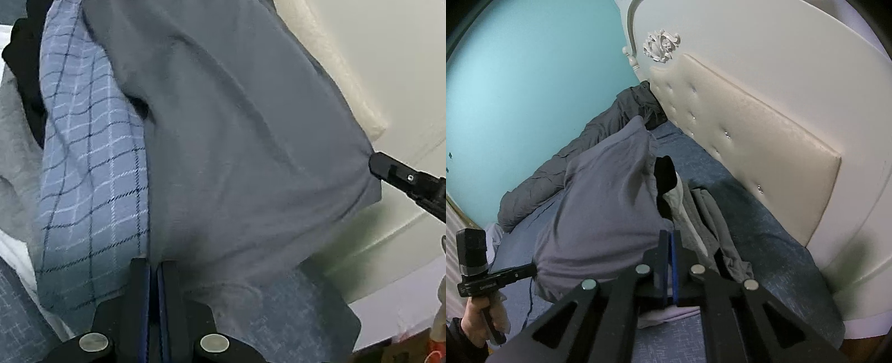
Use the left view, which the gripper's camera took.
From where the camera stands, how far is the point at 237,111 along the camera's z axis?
17.6 centimetres

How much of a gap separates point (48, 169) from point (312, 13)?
426 millimetres

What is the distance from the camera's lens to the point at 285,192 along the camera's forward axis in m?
0.17

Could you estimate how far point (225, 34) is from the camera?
21.1 cm

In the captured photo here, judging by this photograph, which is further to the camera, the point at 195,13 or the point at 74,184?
the point at 195,13

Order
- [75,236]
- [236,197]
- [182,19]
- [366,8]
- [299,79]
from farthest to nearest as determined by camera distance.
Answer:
1. [366,8]
2. [299,79]
3. [182,19]
4. [236,197]
5. [75,236]

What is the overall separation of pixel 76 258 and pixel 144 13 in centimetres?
14.0

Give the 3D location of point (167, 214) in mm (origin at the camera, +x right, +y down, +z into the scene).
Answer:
(-19, 12, 126)

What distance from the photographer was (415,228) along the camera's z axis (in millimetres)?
479

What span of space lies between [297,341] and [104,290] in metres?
0.39

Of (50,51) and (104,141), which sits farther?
(50,51)

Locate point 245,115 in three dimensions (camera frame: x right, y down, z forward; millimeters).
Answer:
(11, -32, 178)

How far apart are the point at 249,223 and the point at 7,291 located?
26.4 centimetres

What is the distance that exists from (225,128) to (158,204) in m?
0.05

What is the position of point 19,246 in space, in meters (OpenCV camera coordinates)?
(-0.125, 0.042, 0.201)

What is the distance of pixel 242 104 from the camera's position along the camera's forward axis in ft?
0.59

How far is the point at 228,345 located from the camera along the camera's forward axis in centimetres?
7.6

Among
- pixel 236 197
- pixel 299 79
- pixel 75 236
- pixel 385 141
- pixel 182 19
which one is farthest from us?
pixel 385 141

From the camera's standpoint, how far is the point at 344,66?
44.9 centimetres

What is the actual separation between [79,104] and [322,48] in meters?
0.39

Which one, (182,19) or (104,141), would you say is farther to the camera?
(182,19)

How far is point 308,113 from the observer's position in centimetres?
22.3

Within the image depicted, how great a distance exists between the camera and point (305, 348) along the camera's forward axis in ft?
1.45
